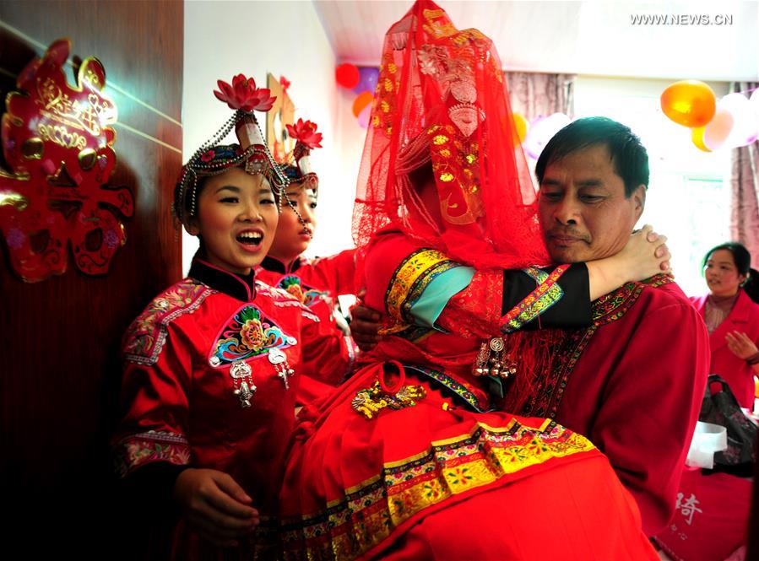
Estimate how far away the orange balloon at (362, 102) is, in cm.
502.7
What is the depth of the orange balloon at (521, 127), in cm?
473.0
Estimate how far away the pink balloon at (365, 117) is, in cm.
502.0
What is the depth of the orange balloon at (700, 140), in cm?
409.8
